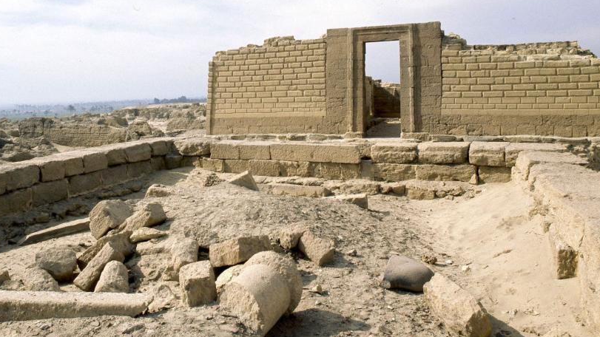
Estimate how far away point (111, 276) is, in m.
4.273
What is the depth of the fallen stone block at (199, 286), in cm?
371.3
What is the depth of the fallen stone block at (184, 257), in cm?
443.0
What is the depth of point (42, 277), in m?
4.363
